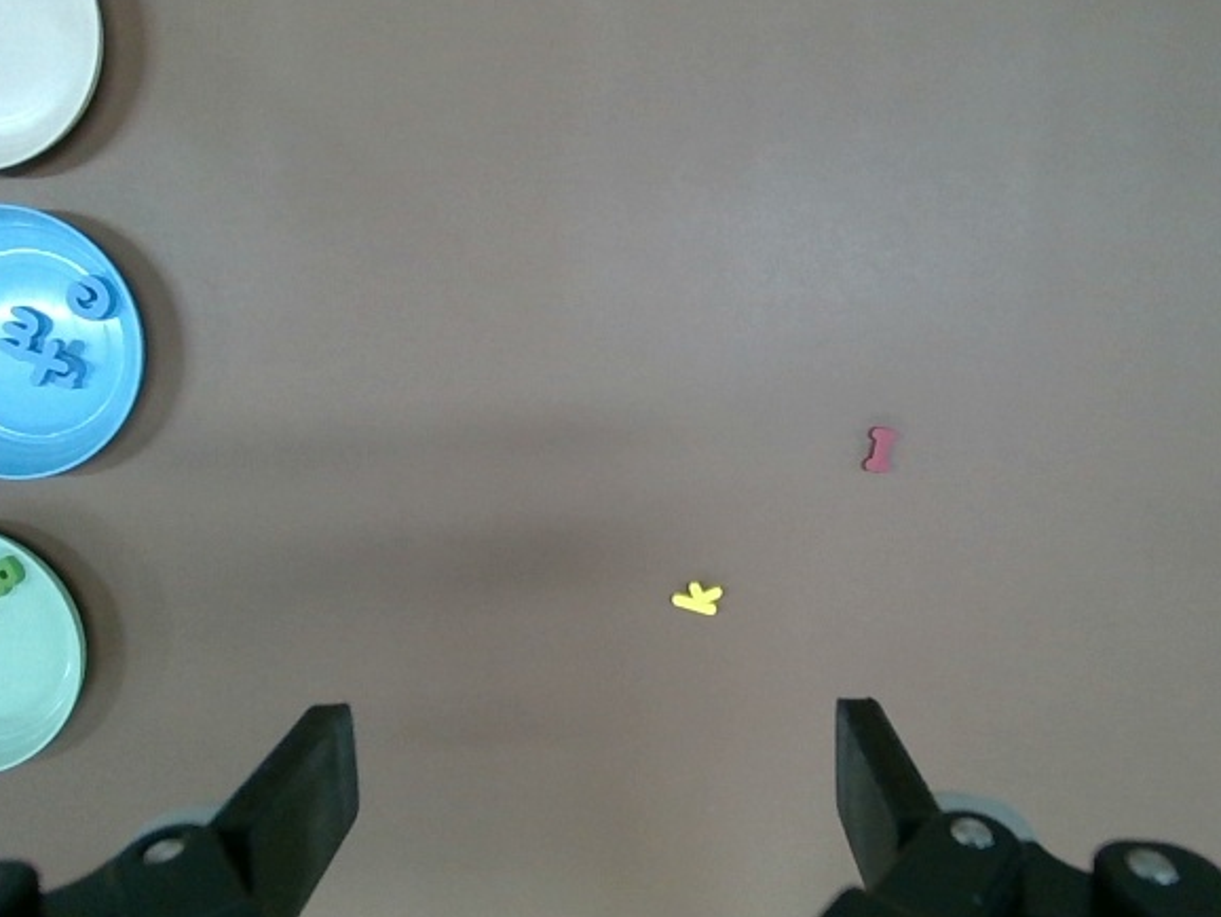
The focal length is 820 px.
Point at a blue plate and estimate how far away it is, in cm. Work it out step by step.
Position in the image: (58, 337)
Opposite edges: (57, 220), (57, 472)
Span in pixels = 472 - 220 = 252 px
Physical span ~ 18.3 cm
Distance from the camera = focal length * physical span / span in pixels = 820 * 18.3 / 252 = 59.5 cm
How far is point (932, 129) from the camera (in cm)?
57.1
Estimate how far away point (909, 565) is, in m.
0.608
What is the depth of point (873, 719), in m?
0.136
